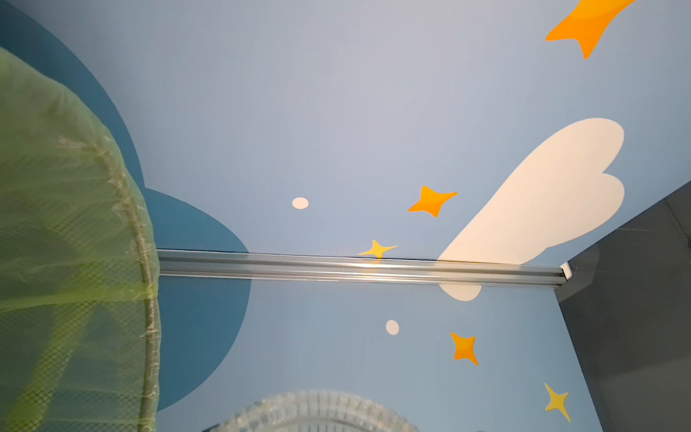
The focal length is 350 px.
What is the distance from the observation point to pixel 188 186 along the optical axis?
445 millimetres

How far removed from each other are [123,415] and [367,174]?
352 millimetres

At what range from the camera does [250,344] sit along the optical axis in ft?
1.675

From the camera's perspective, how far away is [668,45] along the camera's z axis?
36.7 cm

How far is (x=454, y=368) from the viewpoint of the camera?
0.589 meters

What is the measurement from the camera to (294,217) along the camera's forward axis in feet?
1.685

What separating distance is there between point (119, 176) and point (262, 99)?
210 mm

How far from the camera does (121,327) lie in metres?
0.210

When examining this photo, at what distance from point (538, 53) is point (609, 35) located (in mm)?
58

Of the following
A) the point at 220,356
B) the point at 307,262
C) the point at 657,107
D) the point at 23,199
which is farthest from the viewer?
the point at 307,262

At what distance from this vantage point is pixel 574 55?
364 mm

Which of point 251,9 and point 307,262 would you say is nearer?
point 251,9

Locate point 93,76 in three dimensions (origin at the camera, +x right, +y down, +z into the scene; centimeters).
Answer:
(-24.4, -12.5, 32.3)

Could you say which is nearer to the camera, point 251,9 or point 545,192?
point 251,9

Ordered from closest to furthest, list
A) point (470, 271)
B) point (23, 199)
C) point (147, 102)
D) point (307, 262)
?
1. point (23, 199)
2. point (147, 102)
3. point (307, 262)
4. point (470, 271)

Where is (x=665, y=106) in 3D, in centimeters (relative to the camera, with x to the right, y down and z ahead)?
(34.7, -11.0, 42.5)

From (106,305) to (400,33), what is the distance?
31.0 cm

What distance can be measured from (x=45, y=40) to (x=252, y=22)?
18.4 cm

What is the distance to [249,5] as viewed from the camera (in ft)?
0.958

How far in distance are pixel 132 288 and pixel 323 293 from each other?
0.400m

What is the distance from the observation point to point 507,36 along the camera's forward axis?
341 mm

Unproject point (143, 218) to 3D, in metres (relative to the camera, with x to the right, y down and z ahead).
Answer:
(-0.124, 0.002, 0.200)

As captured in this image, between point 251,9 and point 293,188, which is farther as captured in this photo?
point 293,188
